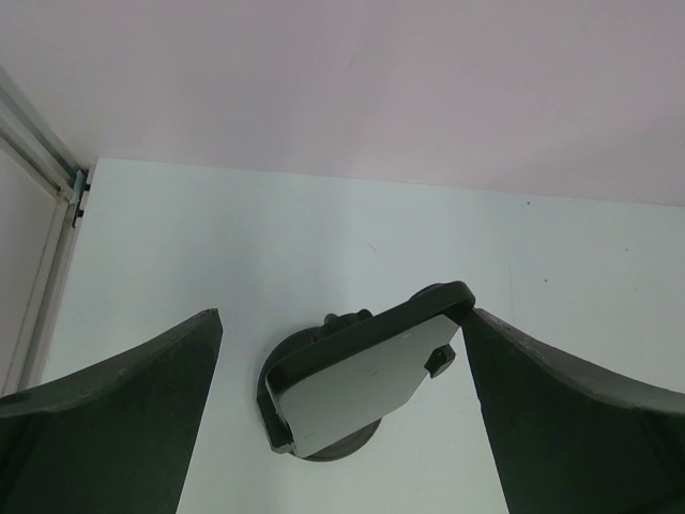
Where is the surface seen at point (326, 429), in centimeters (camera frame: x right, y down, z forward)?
(-0.9, 7.6, 18.7)

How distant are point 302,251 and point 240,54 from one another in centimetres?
18.2

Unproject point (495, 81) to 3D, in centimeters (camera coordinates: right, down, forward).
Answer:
(11.2, -13.4, 31.2)

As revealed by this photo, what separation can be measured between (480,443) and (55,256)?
1.434ft

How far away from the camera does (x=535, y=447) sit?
3.64 inches

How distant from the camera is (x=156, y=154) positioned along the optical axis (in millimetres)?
404

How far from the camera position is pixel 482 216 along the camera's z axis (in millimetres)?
452

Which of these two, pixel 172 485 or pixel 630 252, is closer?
pixel 172 485

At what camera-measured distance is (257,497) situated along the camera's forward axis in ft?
1.089

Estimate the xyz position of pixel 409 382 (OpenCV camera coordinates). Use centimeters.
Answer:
(2.9, 5.5, 18.9)

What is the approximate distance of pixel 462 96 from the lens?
32.8 centimetres

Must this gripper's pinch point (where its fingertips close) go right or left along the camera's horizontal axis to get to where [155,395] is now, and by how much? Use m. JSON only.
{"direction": "left", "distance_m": 0.044}

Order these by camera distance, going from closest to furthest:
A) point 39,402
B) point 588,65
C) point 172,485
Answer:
point 39,402 < point 172,485 < point 588,65

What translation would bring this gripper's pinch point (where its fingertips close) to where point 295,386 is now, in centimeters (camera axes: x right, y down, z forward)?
(-1.2, 1.6, -3.6)

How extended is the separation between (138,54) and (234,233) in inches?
6.66

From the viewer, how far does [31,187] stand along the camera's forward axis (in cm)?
38.0

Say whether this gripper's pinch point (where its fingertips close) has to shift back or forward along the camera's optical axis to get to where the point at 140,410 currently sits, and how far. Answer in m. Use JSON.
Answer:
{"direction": "back", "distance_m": 0.057}

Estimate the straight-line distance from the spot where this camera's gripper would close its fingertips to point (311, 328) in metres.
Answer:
0.238

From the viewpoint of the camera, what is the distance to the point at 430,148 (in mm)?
393

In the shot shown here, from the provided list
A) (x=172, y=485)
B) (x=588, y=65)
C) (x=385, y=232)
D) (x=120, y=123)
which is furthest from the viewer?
(x=385, y=232)

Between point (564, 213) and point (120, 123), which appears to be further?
point (564, 213)

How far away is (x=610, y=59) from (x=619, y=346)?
28.2 cm

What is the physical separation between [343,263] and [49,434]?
349mm

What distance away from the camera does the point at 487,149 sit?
1.288 ft

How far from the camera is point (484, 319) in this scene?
0.129 metres

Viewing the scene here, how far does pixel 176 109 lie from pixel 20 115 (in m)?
0.123

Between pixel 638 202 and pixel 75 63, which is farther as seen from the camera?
pixel 638 202
